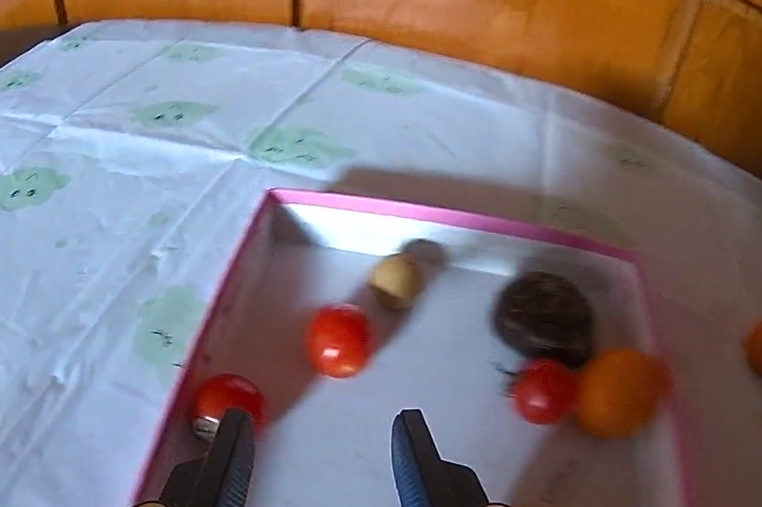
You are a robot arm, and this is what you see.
Suppose the large orange at (x=624, y=382) and the red tomato at (x=339, y=339) swapped spots. In the image, which side of the red tomato at (x=339, y=339) would the large orange at (x=624, y=382) then be on: left or right?
left
If the red tomato at (x=339, y=339) were moved halfway toward the large orange at (x=624, y=382), would it then be right of the large orange at (x=624, y=382) in the camera's view?
no
